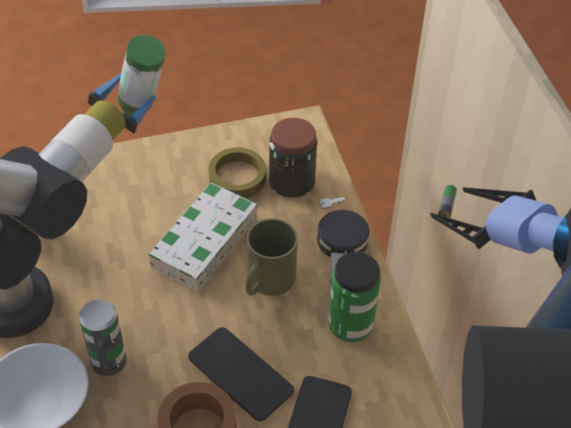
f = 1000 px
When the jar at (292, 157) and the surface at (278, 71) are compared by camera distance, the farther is the surface at (278, 71).
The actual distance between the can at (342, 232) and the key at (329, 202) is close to 0.1 meters.
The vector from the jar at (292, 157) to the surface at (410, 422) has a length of 0.5 meters.
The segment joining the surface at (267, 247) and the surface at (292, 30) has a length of 1.6 meters.
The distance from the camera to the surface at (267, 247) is 1.6 meters.
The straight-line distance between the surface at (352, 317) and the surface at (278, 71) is 1.6 meters.
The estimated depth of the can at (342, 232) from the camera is 1.6 meters.
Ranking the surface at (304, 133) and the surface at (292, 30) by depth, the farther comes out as the surface at (292, 30).
